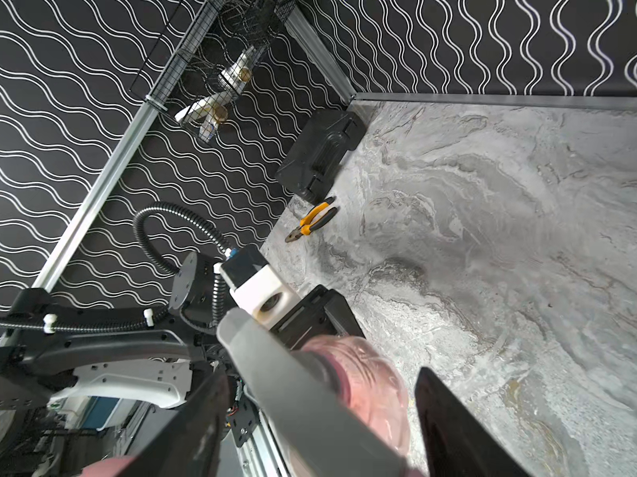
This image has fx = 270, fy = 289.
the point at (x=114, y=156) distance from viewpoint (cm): 56.7
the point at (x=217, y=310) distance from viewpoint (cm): 28.4
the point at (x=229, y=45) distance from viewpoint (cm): 62.4
